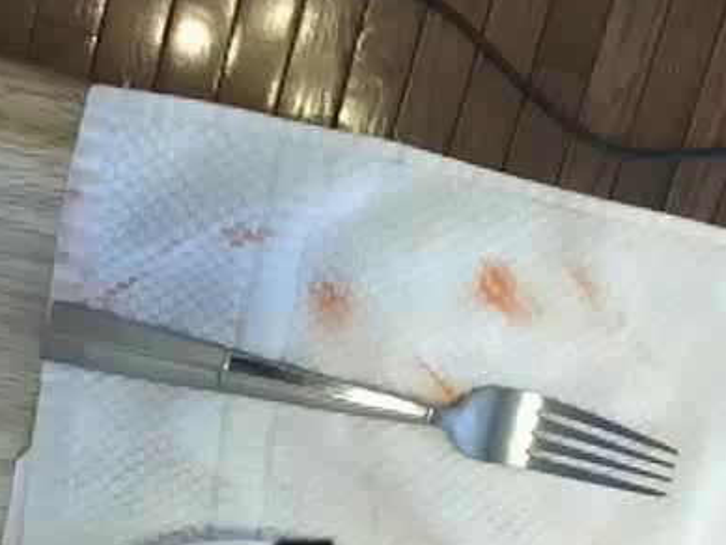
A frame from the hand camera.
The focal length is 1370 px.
Seen from the camera, the fork @ (368, 389) lies at a depth of 0.444 meters.
The scene depth at pixel (243, 353) is 0.439 meters.
From the viewpoint of this photo, pixel (120, 25) is 1.337 meters away.
